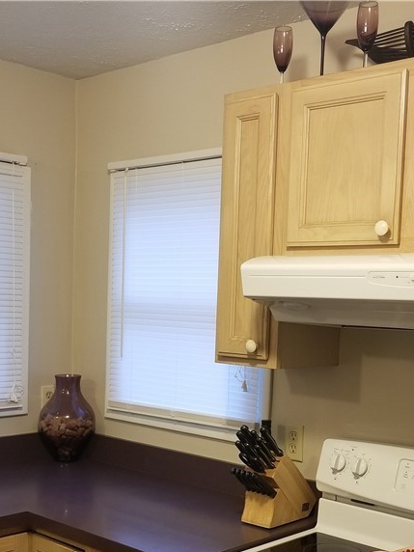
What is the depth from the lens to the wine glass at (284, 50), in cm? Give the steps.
Edge pixels: (282, 25), (282, 82)
True size across the view ≈ 16.4 cm
Size in the image = 82 - 25 = 57 px
Focal length ≈ 740 px
Depth = focal length · true size / size in the image = 740 · 16.4 / 57 = 212.9 cm
